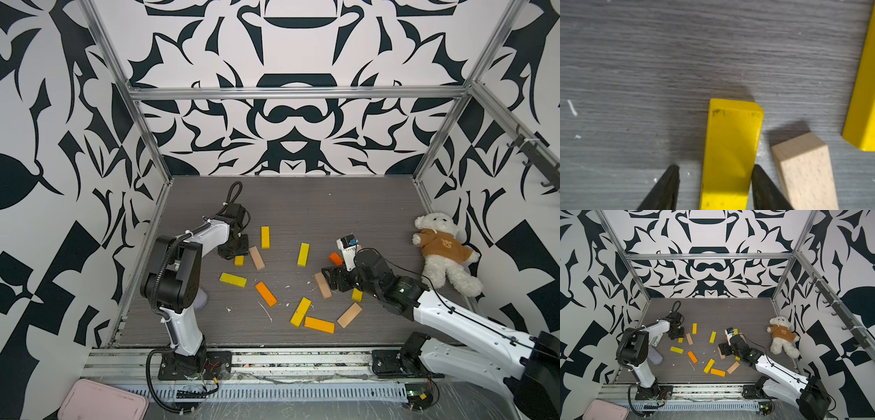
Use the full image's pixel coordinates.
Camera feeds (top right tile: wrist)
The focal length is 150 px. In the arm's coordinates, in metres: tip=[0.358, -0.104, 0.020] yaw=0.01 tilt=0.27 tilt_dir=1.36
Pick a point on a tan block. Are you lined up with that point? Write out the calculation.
Tan block: at (805, 181)
Going straight down, the gripper lands at: (711, 174)
Error right in the picture: about 0.053 m
Error up in the picture: about 0.003 m
Picture right, in the arm's axes = (cos(yaw), sin(yaw)) = (cos(0.01), sin(0.01)) = (1.000, 0.010)
Picture up, in the arm's axes = (-sin(yaw), cos(yaw)) = (-0.010, 1.000)
Move = error right * picture right + error up * picture up = 0.053 * (1.000, 0.010) + 0.003 * (-0.010, 1.000) = (0.053, 0.004) m
Target = tip + move = (0.358, -0.104) + (0.053, 0.004) = (0.411, -0.100) m
Distance to move = sqrt(0.053^2 + 0.004^2) = 0.053 m
Lined up (within 0.02 m)? 0.053 >= 0.02, so no
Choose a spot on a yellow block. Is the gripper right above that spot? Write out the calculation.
Yellow block: at (729, 158)
Going straight down, the gripper lands at: (711, 174)
Error right in the picture: about 0.009 m
Error up in the picture: about 0.021 m
Picture right, in the arm's axes = (cos(yaw), sin(yaw)) = (cos(0.01), sin(0.01)) = (1.000, 0.010)
Picture up, in the arm's axes = (-sin(yaw), cos(yaw)) = (-0.010, 1.000)
Move = error right * picture right + error up * picture up = 0.009 * (1.000, 0.010) + 0.021 * (-0.010, 1.000) = (0.009, 0.021) m
Target = tip + move = (0.358, -0.104) + (0.009, 0.021) = (0.367, -0.083) m
Distance to move = sqrt(0.009^2 + 0.021^2) = 0.023 m
Lined up (within 0.02 m)? 0.023 >= 0.02, so no
